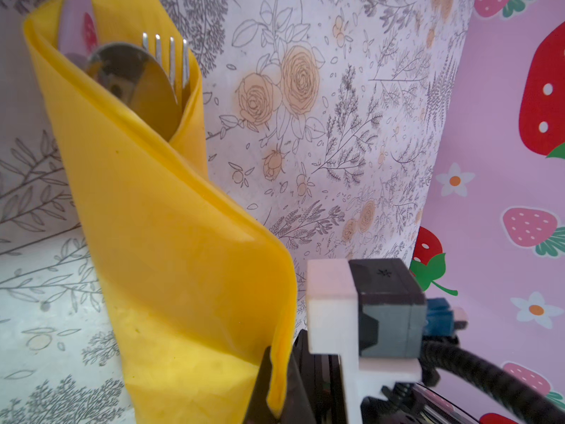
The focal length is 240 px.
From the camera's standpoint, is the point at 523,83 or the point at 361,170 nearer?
the point at 361,170

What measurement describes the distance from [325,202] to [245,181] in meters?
0.096

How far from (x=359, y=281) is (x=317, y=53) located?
15.0 centimetres

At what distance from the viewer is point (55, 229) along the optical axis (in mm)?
94

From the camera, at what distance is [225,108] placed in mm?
133

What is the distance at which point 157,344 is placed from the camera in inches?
4.54

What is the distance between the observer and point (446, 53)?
1.125ft

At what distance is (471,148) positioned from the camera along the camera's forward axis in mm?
452

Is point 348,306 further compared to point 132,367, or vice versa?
point 132,367

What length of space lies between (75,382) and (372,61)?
11.63 inches

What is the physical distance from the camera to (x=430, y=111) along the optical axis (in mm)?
362

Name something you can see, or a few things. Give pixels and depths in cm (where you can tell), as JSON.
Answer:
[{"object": "floral table", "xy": [316, 147], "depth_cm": 19.5}, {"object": "utensils", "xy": [140, 84]}]

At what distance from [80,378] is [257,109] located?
6.43 inches

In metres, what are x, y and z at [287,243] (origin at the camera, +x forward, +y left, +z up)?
(0.200, -0.004, -0.026)

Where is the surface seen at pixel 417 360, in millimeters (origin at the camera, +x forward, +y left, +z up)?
(96, -56, -57)

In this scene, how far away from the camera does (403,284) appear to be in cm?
9.3

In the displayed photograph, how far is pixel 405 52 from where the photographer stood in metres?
0.260

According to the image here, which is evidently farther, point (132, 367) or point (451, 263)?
point (451, 263)
